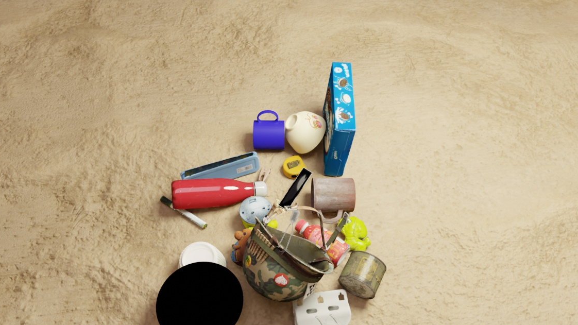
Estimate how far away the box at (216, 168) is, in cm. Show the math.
Edge pixels: (181, 178), (258, 156)
Actual size ~ 21.2 cm
Size in pixels = sqrt((258 - 181)**2 + (178 - 156)**2) = 80 px
Focal length ~ 470 px
Distance = focal length * actual size / size in pixels = 470 * 21.2 / 80 = 124.5 cm
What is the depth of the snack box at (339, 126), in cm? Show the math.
Edge pixels: (337, 62), (340, 176)
Actual size ~ 30.4 cm
Size in pixels = sqrt((340 - 337)**2 + (176 - 62)**2) = 114 px
Distance = focal length * actual size / size in pixels = 470 * 30.4 / 114 = 125.3 cm
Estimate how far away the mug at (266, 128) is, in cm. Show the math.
Edge pixels: (268, 109), (268, 149)
Actual size ~ 10.9 cm
Size in pixels = 149 - 109 = 40 px
Distance = focal length * actual size / size in pixels = 470 * 10.9 / 40 = 128.1 cm
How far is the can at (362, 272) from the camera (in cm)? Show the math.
Edge pixels: (371, 254), (353, 294)
Actual size ~ 10.1 cm
Size in pixels = sqrt((371 - 353)**2 + (294 - 254)**2) = 44 px
Distance = focal length * actual size / size in pixels = 470 * 10.1 / 44 = 107.9 cm
